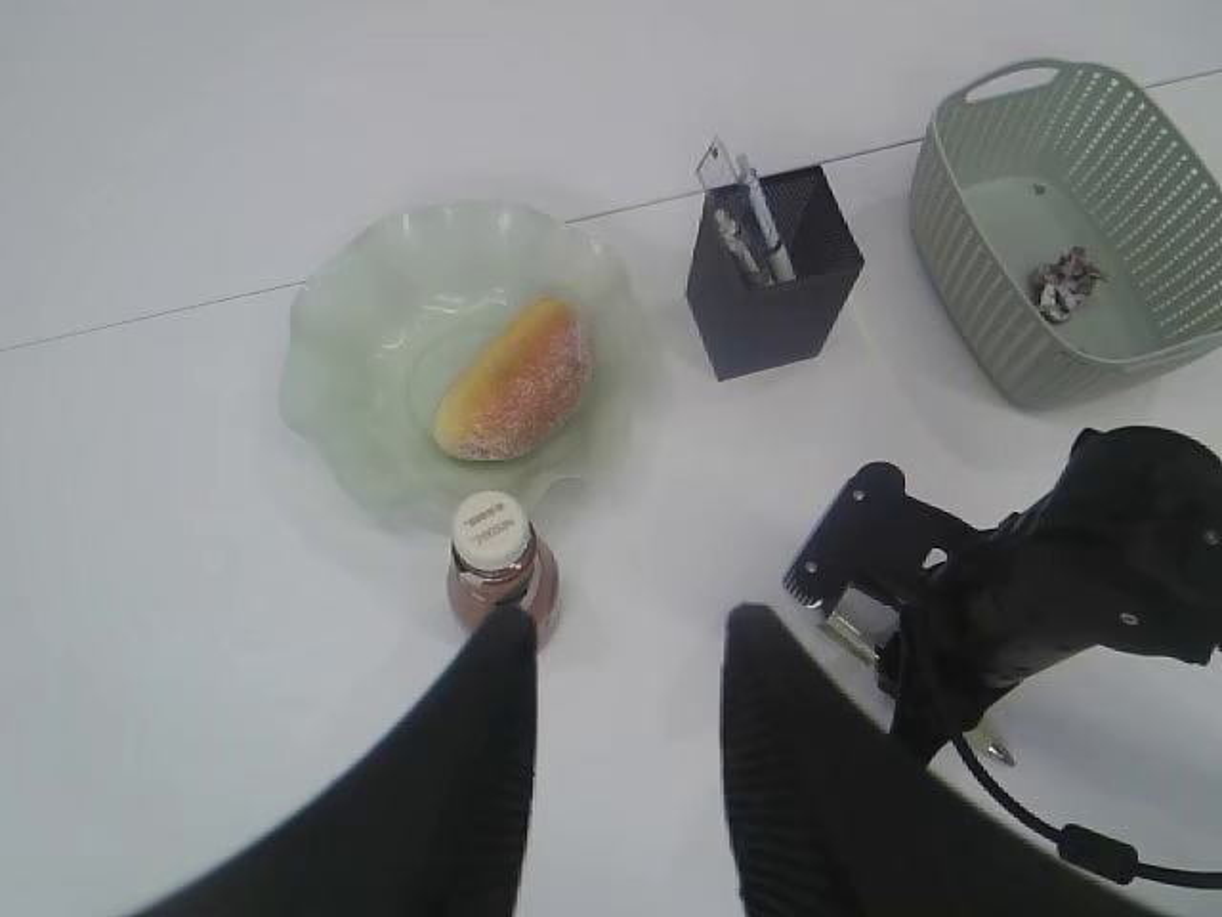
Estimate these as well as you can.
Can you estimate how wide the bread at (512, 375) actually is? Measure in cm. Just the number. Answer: 6.3
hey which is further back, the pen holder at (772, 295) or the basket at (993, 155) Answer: basket
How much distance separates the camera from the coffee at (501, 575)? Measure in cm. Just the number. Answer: 40.5
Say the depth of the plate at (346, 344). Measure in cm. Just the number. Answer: 58.1
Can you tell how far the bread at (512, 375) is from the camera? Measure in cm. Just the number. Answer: 54.0
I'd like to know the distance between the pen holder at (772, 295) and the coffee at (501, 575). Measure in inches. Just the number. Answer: 8.9
